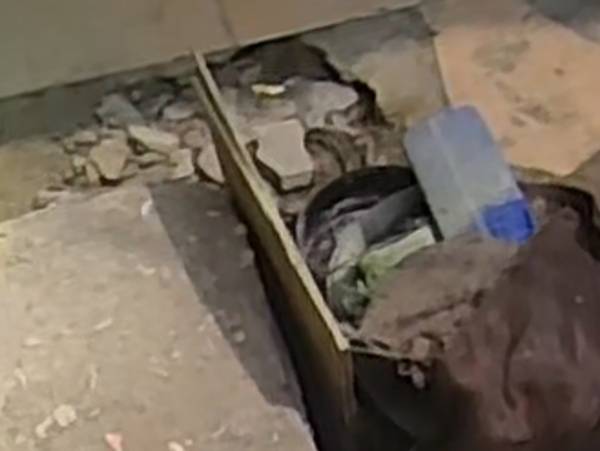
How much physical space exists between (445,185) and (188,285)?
20.2 cm

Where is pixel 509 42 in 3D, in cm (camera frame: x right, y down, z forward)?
(22.7, -19.6, 142.7)

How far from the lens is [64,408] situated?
31.36 inches

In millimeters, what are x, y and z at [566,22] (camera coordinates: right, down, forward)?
(294, -222, 1459)

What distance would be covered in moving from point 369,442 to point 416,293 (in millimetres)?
162

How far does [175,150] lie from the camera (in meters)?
1.36

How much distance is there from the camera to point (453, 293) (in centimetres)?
80.5

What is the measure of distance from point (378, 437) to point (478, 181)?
0.19m

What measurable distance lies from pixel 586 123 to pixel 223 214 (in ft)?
1.92

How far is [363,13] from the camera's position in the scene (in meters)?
1.48

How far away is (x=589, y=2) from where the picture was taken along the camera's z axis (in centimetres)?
148.0

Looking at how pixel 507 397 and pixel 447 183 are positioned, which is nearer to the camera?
pixel 507 397

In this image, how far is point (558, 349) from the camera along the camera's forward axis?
2.644 feet

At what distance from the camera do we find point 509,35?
1.44 meters

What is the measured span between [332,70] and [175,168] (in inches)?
8.94

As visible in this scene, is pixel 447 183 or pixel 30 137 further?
pixel 30 137

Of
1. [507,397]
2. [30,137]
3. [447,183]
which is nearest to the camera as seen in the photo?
[507,397]

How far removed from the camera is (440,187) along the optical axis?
93.0cm

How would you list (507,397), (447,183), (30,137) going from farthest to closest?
(30,137) > (447,183) > (507,397)

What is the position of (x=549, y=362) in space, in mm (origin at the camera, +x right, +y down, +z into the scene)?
(156, 85, 805)

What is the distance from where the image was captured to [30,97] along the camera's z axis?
1.42 meters

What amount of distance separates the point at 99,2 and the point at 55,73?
4.48 inches
